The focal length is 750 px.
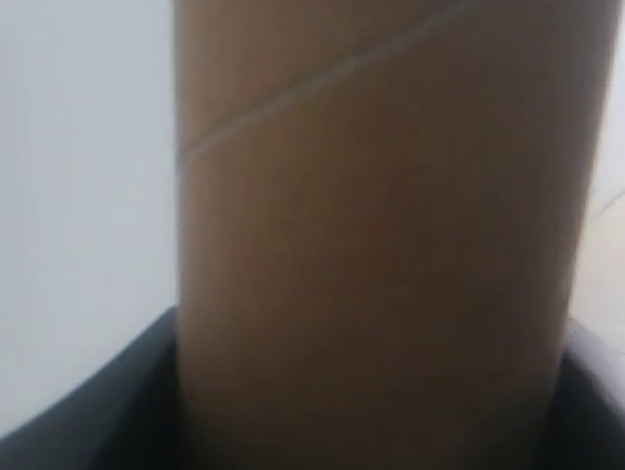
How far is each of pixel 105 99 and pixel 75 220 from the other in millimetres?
85

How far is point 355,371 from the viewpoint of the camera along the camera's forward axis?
8.7 centimetres

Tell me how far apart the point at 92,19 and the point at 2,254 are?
6.41 inches

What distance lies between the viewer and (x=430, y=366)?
8.7 cm

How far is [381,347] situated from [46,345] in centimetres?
48.3

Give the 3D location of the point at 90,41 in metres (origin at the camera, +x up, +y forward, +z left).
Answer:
(0.128, 0.503, 0.147)

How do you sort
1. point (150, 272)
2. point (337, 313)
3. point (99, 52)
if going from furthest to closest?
point (150, 272) > point (99, 52) > point (337, 313)

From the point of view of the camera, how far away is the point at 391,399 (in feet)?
0.287

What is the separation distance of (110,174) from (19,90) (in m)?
0.083

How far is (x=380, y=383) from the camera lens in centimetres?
8.7

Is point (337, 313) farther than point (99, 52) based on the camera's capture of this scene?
No

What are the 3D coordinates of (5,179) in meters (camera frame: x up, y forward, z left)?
(0.036, 0.487, 0.193)

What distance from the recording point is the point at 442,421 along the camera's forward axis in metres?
0.080

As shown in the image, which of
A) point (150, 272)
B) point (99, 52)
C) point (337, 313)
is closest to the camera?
point (337, 313)

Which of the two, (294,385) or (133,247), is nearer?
(294,385)

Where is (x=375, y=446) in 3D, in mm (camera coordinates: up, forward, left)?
(-25, 89, -7)

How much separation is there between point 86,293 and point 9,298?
0.052m

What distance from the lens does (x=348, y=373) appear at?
8.7cm

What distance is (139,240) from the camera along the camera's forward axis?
56.0 centimetres

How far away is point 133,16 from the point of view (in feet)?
1.703

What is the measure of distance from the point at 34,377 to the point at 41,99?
0.185 metres

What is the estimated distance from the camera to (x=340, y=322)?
85mm
